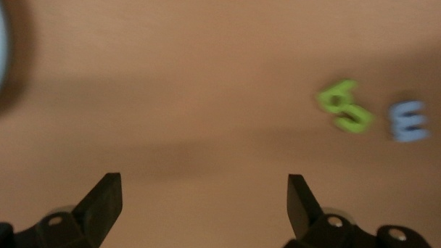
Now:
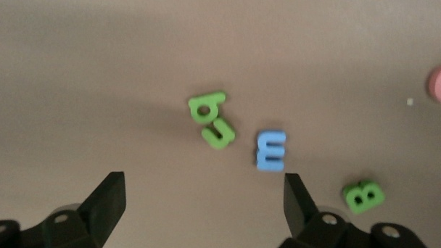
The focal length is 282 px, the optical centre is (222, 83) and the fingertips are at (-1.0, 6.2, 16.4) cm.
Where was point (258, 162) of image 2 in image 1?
[400, 135]
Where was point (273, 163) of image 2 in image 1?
[415, 132]
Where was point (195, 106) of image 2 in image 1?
[325, 99]
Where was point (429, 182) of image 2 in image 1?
out of view
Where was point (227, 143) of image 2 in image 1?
[365, 124]
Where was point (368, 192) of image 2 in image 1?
out of view
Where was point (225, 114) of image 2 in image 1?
[357, 98]
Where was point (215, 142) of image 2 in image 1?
[352, 127]
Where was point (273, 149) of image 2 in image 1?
[412, 118]
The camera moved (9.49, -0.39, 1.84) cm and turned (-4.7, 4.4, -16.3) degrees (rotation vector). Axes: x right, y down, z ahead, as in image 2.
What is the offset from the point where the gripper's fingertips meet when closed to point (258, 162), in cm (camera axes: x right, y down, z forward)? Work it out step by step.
In image 1: (400, 135)
Lens distortion: small
With the camera's turn undone = (400, 135) rotated by (4.7, -4.4, 16.3) degrees = (352, 152)
Parallax in x = 352 - 258 = 94 px
Pixels from centre = 352 - 222 = 130 px
Depth = (focal length * move right - pixels from centre * move ahead) / parallax = (282 * 9.49 - 130 * 1.84) / 94 = (2676.18 - 239.2) / 94 = 2436.98 / 94 = 25.9 cm
Right of the camera = (x - centre x) * depth / focal length = (258 - 222) * 25.9 / 282 = 3.3 cm
Down from the camera = (y - centre y) * depth / focal length = (162 - 83) * 25.9 / 282 = 7.3 cm
Offset = (right, down, depth) - fingertips = (3.3, 7.3, 25.9) - (-1.0, 6.2, 16.4) = (4.3, 1.1, 9.5) cm
Between the fingers? no
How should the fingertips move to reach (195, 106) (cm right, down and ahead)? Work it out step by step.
In image 1: (325, 99)
Lens distortion: small
With the camera's turn undone = (325, 99) rotated by (4.7, -4.4, 16.3) degrees = (296, 100)
Parallax in x = 296 - 195 = 101 px
Pixels from centre = 296 - 222 = 74 px
Depth = (focal length * move right - pixels from centre * move ahead) / parallax = (282 * 9.49 - 74 * 1.84) / 101 = (2676.18 - 136.16) / 101 = 2540.02 / 101 = 25.1 cm
Right of the camera = (x - centre x) * depth / focal length = (195 - 222) * 25.1 / 282 = -2.4 cm
Down from the camera = (y - centre y) * depth / focal length = (106 - 83) * 25.1 / 282 = 2.0 cm
Offset = (right, down, depth) - fingertips = (-2.4, 2.0, 25.1) - (-1.0, 6.2, 16.4) = (-1.4, -4.2, 8.7) cm
Between the fingers? no
